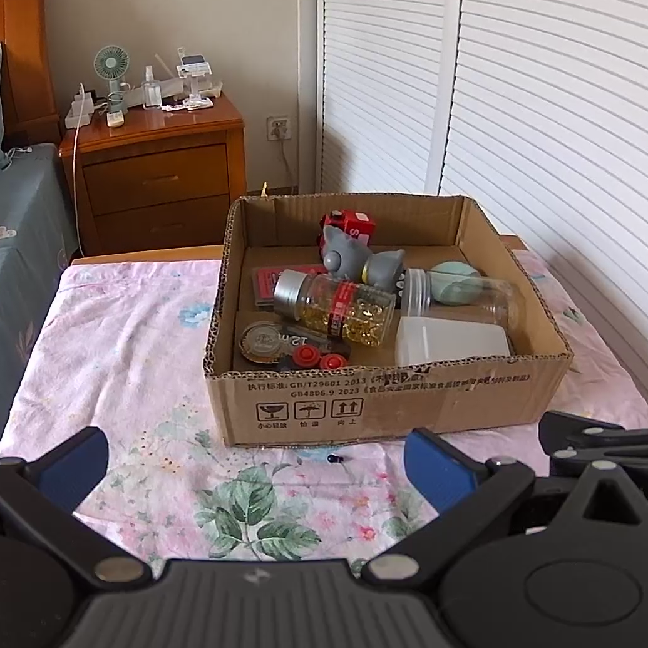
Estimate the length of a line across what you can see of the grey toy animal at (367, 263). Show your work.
True size ≈ 6.8 cm
Edge pixels: (324, 248), (398, 274)
Apparent size = √((398 − 324)² + (274 − 248)²) = 78 px
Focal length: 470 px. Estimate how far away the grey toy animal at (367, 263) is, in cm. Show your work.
Distance = focal length × true size ÷ apparent size = 470 × 6.8 ÷ 78 = 41.0 cm
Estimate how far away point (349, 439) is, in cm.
31.6
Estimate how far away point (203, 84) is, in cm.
124.6
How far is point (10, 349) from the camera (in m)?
0.661
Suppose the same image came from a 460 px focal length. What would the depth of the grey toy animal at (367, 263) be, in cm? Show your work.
Distance = focal length × true size ÷ apparent size = 460 × 6.8 ÷ 78 = 40.1 cm
